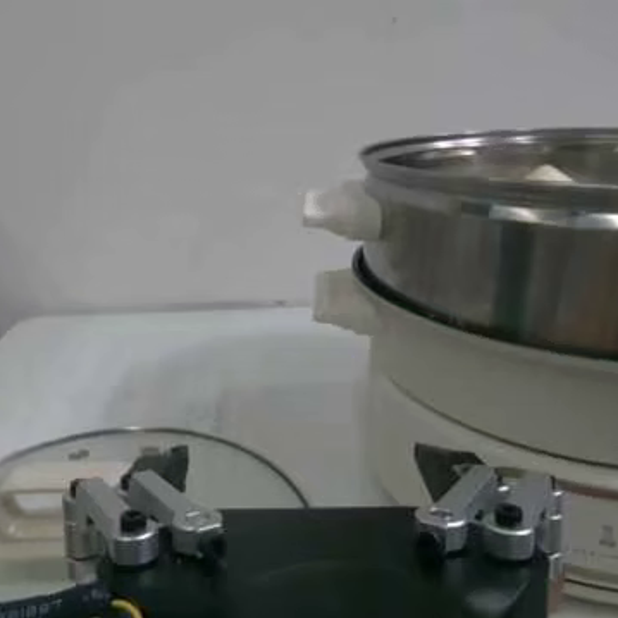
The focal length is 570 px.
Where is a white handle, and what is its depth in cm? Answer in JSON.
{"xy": [343, 212], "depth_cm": 32.7}
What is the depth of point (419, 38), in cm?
60.9
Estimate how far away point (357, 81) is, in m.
0.63
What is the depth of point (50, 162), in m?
0.68
